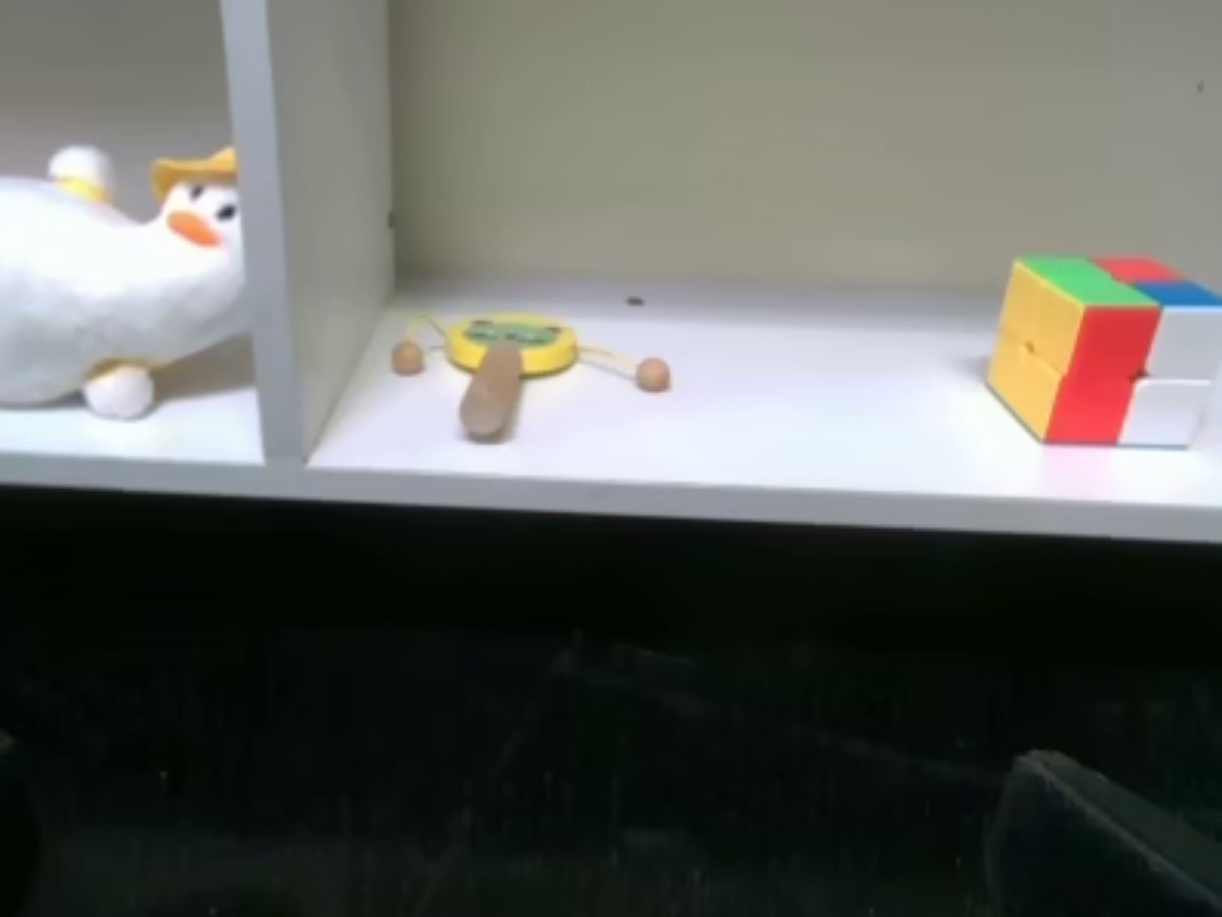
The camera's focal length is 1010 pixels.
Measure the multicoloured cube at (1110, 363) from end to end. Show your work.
True span: about 6.4 cm
Endpoints: (1108, 441), (1115, 259)
Apparent span = sqrt((1115 - 1108)^2 + (441 - 259)^2) = 182 px
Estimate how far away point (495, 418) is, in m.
0.329
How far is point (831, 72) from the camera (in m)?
0.424
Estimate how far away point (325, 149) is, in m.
0.319
